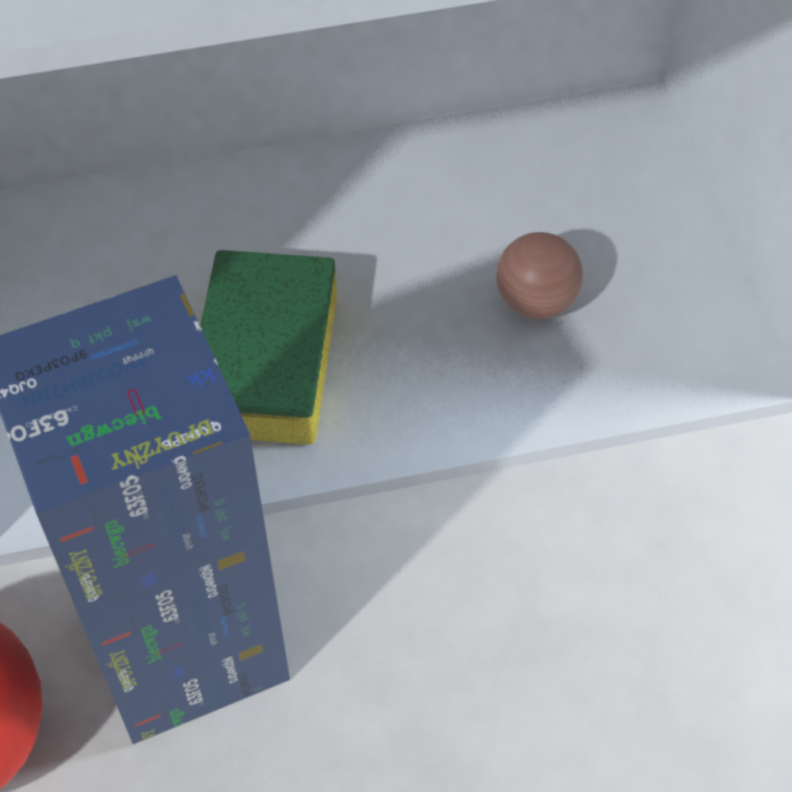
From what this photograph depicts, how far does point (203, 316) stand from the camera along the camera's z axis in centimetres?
71.9

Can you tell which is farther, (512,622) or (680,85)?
(680,85)

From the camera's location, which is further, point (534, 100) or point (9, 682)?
point (534, 100)

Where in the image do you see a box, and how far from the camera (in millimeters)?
(147, 502), 497 millimeters

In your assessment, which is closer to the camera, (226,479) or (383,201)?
(226,479)

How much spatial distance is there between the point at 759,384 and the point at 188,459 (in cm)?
34.6

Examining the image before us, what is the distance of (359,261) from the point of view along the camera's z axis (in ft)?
2.543

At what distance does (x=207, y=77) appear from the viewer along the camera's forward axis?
0.770 metres

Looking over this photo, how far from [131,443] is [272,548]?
0.709ft

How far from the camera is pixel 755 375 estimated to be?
28.91 inches

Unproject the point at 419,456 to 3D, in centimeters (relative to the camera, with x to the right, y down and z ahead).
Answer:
(1.1, 2.9, 71.0)

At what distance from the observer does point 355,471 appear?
70.6 cm

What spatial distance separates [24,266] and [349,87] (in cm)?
19.4

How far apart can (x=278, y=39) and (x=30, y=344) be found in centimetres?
30.4

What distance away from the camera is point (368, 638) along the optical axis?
2.197 feet

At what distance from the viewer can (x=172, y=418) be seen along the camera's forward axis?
0.493 meters

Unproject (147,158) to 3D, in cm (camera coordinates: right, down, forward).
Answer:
(-13.3, -12.8, 80.8)

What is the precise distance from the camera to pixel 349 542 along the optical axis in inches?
27.42
